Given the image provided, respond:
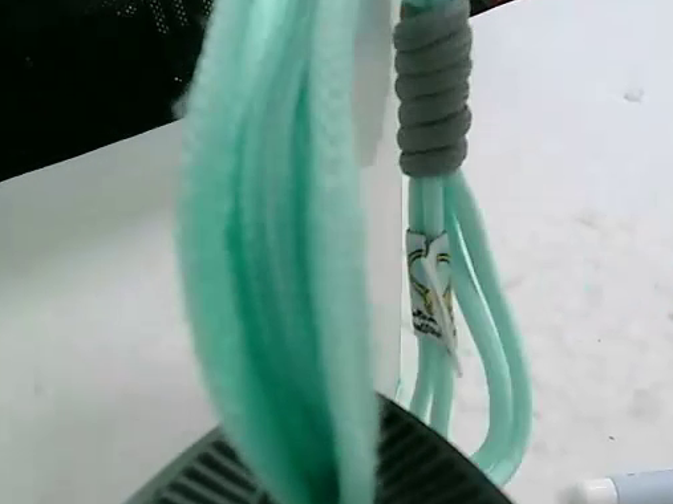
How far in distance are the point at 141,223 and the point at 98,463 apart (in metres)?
0.151

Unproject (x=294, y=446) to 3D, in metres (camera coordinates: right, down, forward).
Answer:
(-0.007, 0.030, 0.092)

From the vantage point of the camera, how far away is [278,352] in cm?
8.7

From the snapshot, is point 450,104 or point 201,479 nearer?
point 201,479

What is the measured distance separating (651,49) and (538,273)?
22.6cm

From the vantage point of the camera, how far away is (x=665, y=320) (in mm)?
271

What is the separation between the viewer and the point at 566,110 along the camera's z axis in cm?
38.5

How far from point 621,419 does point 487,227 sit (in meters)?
0.122

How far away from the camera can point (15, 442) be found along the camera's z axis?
10.80 inches

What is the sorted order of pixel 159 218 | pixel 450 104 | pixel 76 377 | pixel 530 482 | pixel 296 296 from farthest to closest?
1. pixel 159 218
2. pixel 76 377
3. pixel 530 482
4. pixel 450 104
5. pixel 296 296

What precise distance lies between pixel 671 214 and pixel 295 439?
29.2 centimetres

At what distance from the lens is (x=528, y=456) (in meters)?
0.236

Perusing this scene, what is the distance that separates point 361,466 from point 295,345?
2.3 cm

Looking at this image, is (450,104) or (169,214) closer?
(450,104)

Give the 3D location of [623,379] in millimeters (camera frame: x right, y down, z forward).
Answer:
(123, 55, 254)

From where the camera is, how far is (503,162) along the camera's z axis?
0.359 m

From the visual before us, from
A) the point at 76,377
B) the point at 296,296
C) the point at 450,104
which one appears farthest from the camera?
the point at 76,377

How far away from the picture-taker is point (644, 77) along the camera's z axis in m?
0.398

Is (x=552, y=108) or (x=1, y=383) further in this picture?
(x=552, y=108)

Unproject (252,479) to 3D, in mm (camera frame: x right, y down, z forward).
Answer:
(-13, 36, 94)

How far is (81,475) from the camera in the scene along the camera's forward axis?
25.9cm

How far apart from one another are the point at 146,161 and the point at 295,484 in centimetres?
34.9

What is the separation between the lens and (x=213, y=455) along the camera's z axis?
9.8 centimetres
